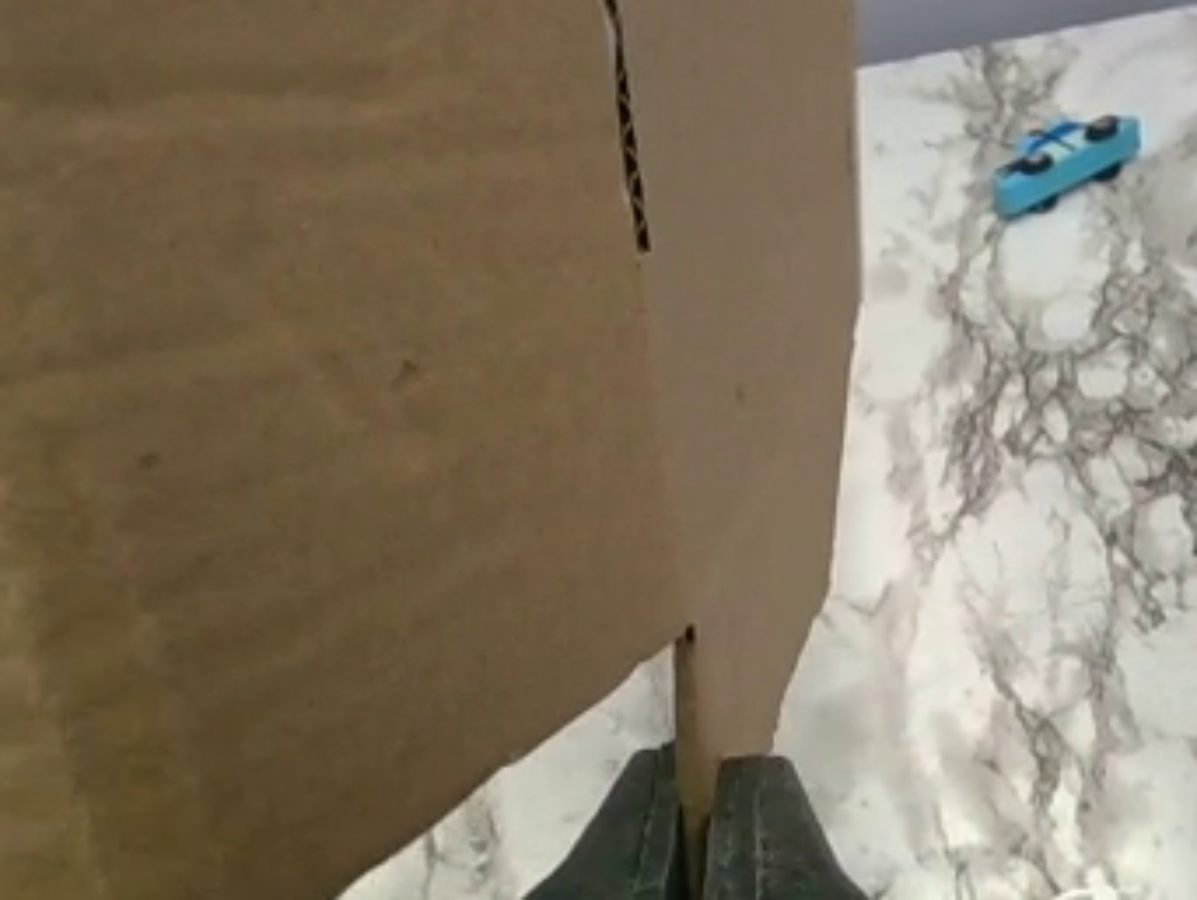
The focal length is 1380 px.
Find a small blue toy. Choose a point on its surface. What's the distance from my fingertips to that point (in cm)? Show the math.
Where the fingertips would meet: pixel (709, 775), depth ≈ 14.9 cm
Small blue toy: pixel (1058, 159), depth ≈ 66.7 cm
Ahead = object depth − fingertip depth = 66.7 − 14.9 = 51.8 cm
Right of the fingertips ≈ 14.5 cm
Down from the fingertips ≈ -23.5 cm
Total distance = √(ahead² + right² + down²) = √(51.8² + 14.5² + (-23.5)²) = 58.7 cm
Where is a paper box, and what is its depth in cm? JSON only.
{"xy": [257, 246], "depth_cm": 8.2}
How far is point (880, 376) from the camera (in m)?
0.625
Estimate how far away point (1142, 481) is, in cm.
55.6
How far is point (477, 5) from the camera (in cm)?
10.4
